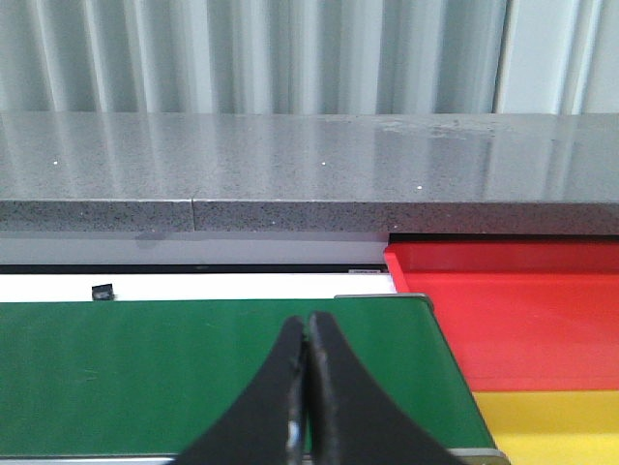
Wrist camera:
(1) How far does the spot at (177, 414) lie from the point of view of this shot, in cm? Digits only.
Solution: 26.7
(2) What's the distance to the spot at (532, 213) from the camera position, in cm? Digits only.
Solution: 52.3
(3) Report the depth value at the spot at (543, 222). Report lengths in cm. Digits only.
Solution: 52.7
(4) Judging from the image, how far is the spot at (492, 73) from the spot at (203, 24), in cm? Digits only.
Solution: 63.1
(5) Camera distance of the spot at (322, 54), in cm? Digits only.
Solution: 106.4
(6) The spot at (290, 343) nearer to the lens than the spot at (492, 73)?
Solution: yes
